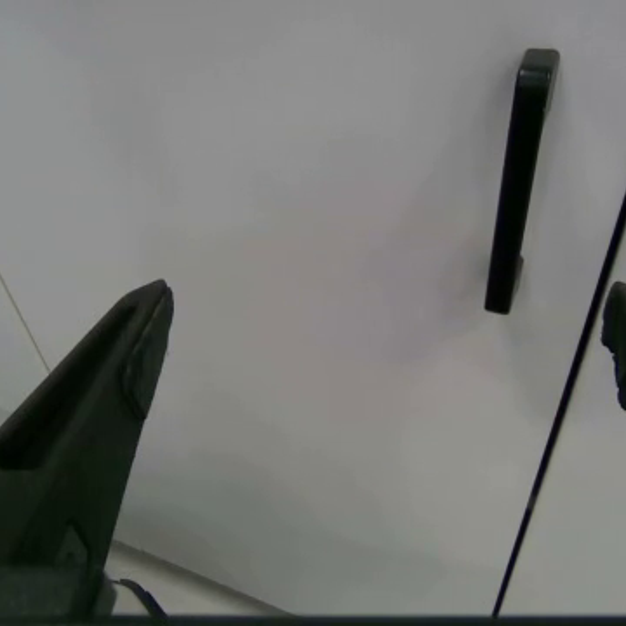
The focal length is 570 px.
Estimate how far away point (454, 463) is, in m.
0.345
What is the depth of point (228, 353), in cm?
36.5
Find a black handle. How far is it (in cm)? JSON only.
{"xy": [538, 68], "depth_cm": 17.8}
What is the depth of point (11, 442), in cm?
7.9
